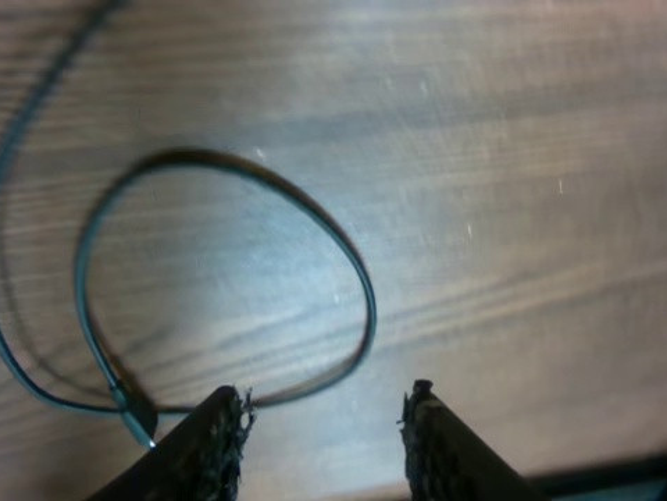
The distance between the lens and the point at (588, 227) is 21.2 centimeters.
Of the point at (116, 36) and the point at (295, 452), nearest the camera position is the point at (116, 36).
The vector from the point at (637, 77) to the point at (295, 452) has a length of 26.5 centimeters.
